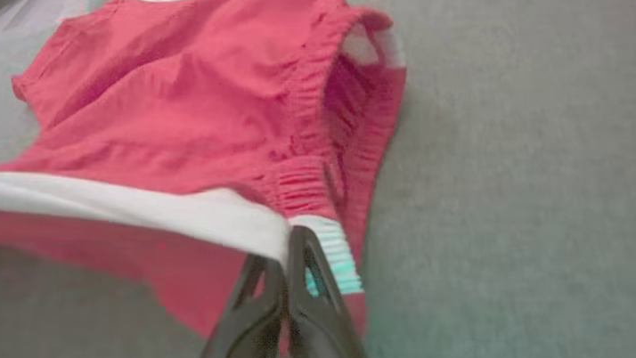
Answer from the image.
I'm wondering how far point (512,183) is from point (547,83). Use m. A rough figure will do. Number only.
0.06

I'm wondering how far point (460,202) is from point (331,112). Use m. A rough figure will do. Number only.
0.07

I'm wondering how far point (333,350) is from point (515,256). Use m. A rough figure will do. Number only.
0.12

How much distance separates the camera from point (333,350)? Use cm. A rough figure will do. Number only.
7

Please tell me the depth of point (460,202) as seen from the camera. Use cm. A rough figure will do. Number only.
18

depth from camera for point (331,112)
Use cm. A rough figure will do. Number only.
20

